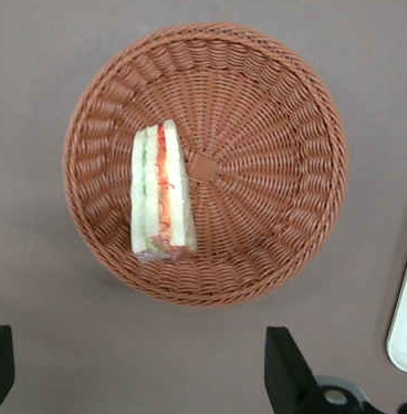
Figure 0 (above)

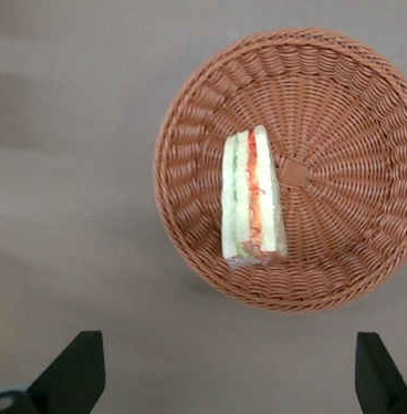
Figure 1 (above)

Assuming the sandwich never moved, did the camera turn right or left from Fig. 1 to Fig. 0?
Right
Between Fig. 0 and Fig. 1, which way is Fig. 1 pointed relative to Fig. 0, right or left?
Left
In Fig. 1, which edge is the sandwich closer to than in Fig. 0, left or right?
Right
